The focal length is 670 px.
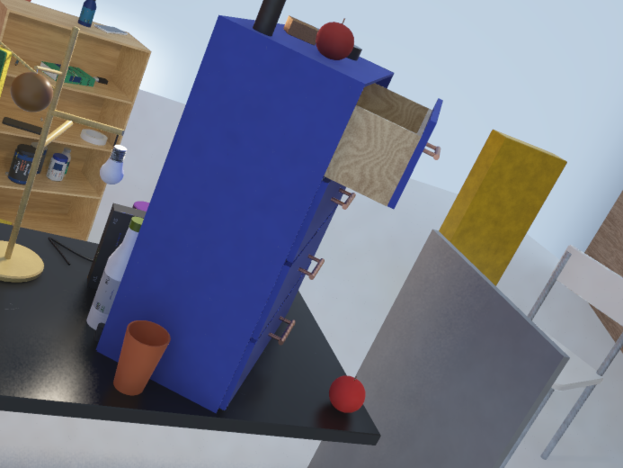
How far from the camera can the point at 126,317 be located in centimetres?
118.9

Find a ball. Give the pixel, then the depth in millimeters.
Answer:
(31,92), 1100 millimeters

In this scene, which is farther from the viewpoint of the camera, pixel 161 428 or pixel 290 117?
pixel 161 428

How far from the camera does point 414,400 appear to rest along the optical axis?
1.805m

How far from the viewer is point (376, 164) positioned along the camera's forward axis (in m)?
1.033

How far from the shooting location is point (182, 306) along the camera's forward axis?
3.803 ft

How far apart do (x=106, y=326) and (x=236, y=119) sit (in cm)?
45.4

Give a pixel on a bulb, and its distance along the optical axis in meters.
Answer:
(113, 166), 1.248 meters

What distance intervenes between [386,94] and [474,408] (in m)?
0.775

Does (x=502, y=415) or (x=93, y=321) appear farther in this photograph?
(x=502, y=415)

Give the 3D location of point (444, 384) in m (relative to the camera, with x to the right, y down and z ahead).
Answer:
(0.343, 0.388, 1.717)

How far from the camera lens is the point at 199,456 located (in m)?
2.052

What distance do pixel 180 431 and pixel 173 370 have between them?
1.009 metres

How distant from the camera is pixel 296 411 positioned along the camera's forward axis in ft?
4.291

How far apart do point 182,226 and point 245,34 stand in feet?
1.088

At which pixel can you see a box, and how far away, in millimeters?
(300, 30), 1217 millimeters

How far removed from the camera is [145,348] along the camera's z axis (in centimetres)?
110.5

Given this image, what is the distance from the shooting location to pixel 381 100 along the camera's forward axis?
1.458m

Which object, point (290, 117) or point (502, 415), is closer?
point (290, 117)

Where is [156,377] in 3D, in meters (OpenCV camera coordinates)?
(-0.279, 0.259, 1.209)
